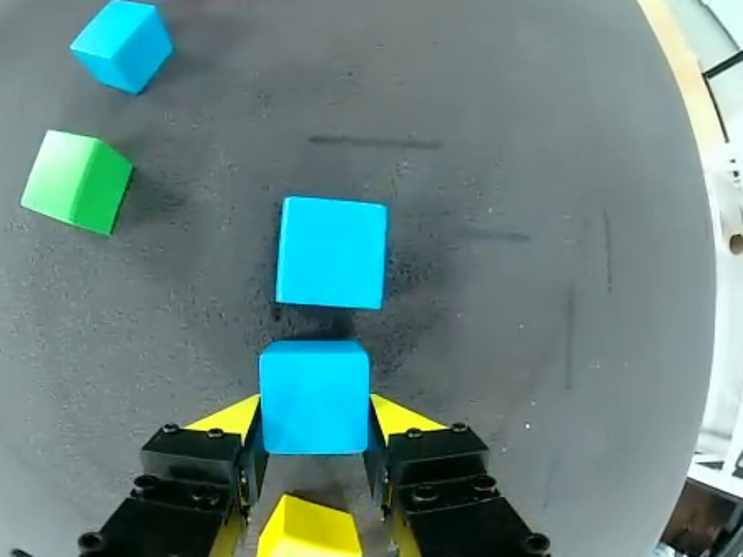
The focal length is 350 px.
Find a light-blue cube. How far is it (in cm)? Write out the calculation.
Position in the image: (311, 379)
Opposite edges: (261, 398), (368, 398)
Size in the image = 368 - 261 = 107 px
Actual size ~ 2.8 cm
Depth = focal length * actual size / size in the image = 350 * 2.8 / 107 = 9.2 cm
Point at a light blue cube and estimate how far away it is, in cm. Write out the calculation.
Position in the image: (334, 241)
Opposite edges: (278, 249), (384, 256)
Size in the image = sqrt((384 - 278)**2 + (256 - 249)**2) = 106 px
Actual size ~ 2.9 cm
Depth = focal length * actual size / size in the image = 350 * 2.9 / 106 = 9.6 cm
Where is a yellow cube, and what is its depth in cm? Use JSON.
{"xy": [308, 542], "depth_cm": 9.1}
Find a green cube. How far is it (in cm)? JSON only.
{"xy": [78, 177], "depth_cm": 9.2}
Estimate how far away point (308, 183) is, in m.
0.13
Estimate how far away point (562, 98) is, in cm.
14.0
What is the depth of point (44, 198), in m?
0.09
